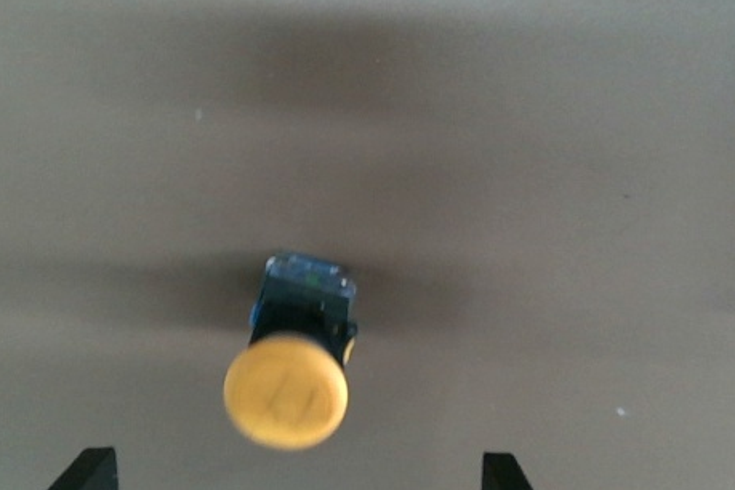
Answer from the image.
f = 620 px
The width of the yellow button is 3.8 cm.
